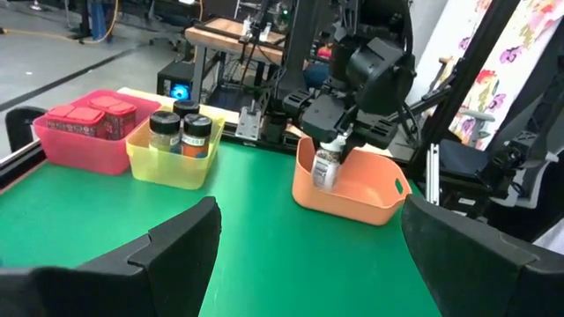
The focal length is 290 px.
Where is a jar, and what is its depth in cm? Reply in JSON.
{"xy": [196, 129], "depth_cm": 44.5}
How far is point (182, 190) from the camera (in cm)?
46.4
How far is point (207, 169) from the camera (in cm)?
48.2
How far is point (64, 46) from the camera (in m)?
3.269
